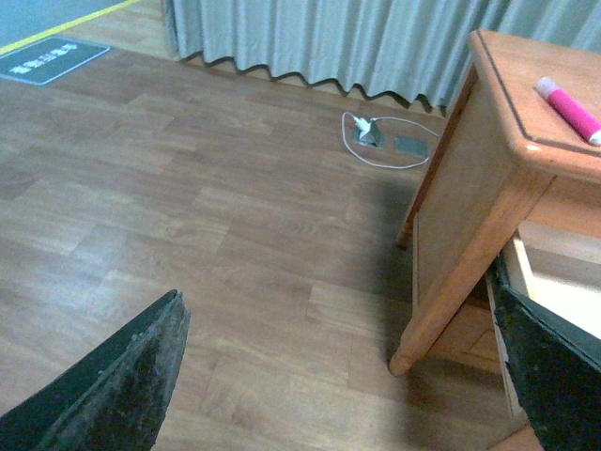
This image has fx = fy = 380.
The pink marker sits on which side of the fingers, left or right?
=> right
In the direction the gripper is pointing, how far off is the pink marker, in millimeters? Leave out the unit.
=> 295
